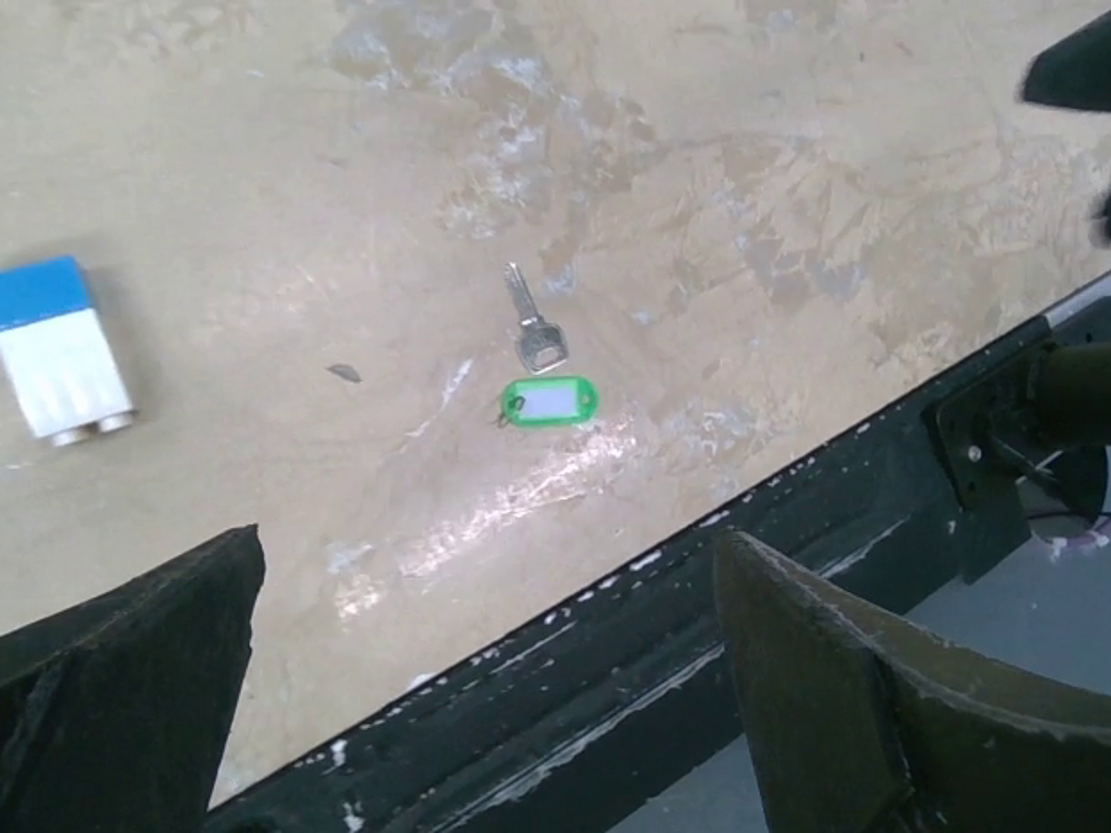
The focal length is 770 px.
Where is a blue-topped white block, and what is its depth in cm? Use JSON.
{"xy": [36, 302], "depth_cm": 26.0}
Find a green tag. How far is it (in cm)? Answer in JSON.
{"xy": [541, 400], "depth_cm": 36.6}
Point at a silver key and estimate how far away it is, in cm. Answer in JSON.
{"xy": [541, 343], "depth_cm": 36.8}
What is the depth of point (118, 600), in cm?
10.3
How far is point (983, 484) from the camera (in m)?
0.47
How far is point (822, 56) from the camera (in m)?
0.43
